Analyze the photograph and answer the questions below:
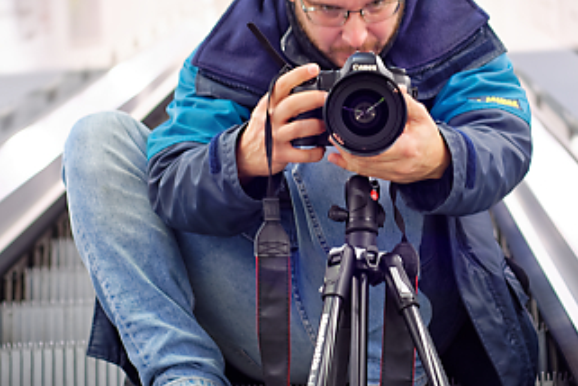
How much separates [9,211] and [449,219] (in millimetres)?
1555

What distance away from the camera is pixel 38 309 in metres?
3.17

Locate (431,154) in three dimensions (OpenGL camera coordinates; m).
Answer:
(0.25, 0.07, -1.98)

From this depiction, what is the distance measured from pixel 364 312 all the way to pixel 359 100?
13.5 inches

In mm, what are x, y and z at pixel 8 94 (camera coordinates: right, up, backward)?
(-952, 339, -4112)

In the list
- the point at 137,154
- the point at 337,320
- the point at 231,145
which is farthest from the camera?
the point at 137,154

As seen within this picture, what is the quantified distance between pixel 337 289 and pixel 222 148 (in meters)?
0.45

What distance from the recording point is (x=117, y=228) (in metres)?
2.42

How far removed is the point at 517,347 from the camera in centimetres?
226

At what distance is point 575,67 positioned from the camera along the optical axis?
3451 mm

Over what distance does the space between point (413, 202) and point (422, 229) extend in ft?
0.80

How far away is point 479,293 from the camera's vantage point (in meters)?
2.28

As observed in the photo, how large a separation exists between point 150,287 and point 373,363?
0.47 meters

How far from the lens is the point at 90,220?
2.43 meters

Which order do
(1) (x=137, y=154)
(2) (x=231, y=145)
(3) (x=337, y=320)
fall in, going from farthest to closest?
(1) (x=137, y=154)
(2) (x=231, y=145)
(3) (x=337, y=320)

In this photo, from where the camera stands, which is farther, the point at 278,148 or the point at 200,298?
the point at 200,298

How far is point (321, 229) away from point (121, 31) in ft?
12.9

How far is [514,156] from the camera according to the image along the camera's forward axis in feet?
7.11

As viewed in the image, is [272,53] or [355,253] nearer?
[355,253]

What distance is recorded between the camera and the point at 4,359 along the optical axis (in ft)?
9.38

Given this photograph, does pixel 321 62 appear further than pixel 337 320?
Yes

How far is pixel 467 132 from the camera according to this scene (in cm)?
211

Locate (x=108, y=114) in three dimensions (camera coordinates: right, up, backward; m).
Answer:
(-0.39, 0.17, -2.61)
